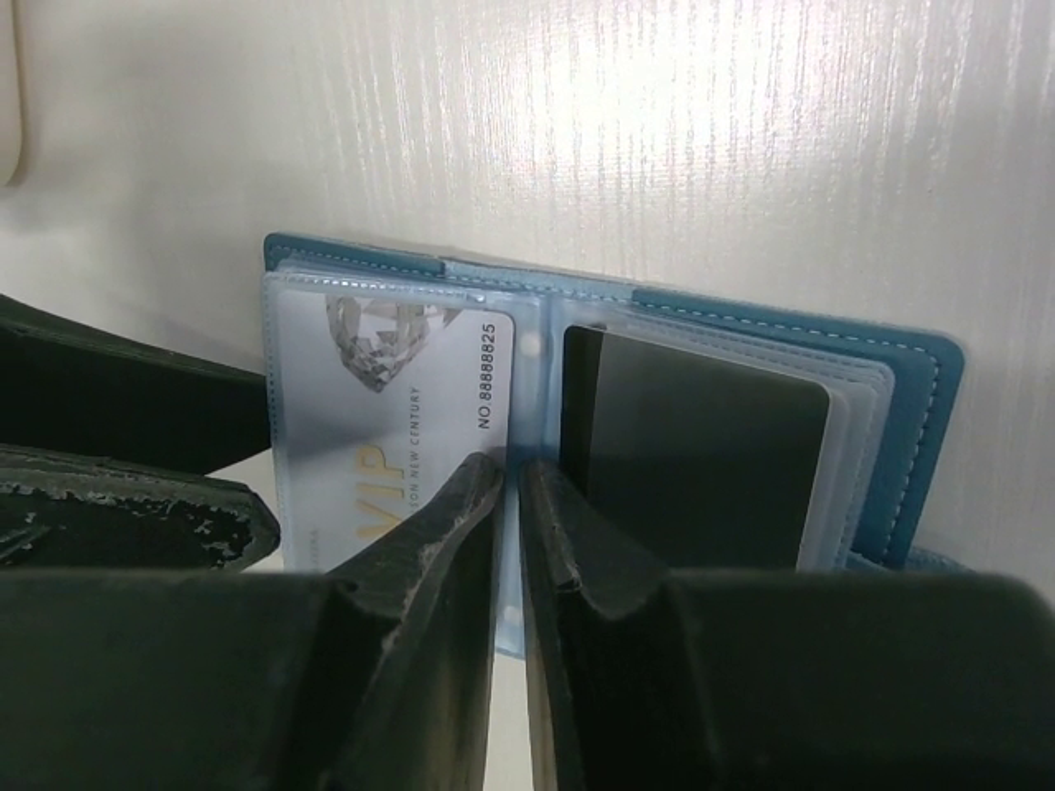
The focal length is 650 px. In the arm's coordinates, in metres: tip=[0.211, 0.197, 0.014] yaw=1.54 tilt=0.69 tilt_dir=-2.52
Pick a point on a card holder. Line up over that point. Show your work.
Card holder: at (887, 379)
Spot straight below the gripper: (513, 470)
Error right in the picture ≈ 0.072 m
Error up in the picture ≈ 0.033 m
Picture right, in the arm's axes = (cos(yaw), sin(yaw)) = (cos(1.54), sin(1.54)) = (0.031, 1.000)
Picture up, in the arm's axes = (-sin(yaw), cos(yaw)) = (-1.000, 0.031)
Move = error right × picture right + error up × picture up = 0.072 × (0.031, 1.000) + 0.033 × (-1.000, 0.031) = (-0.031, 0.073) m
Target = tip + move = (0.211, 0.197) + (-0.031, 0.073) = (0.180, 0.270) m
Length of the move = √((-0.031)² + 0.073²) = 0.079 m
Lined up before the move (within 0.02 m)? 0.079 ≥ 0.02, so no
